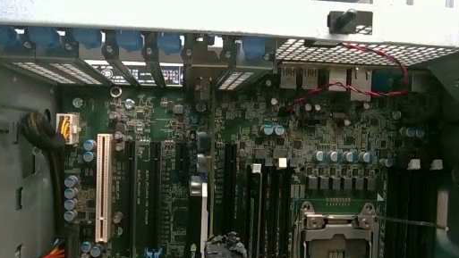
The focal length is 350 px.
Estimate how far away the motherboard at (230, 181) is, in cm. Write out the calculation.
Real size ≈ 27.2 cm
Opposite edges: (64, 180), (386, 182)
Size in the image = √((386 - 64)² + (182 - 180)²) = 322 px
Depth = focal length · real size / size in the image = 350 · 27.2 / 322 = 29.6 cm
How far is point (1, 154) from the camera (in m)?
0.204
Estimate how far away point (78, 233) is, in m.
0.284
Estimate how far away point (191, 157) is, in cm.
29.4
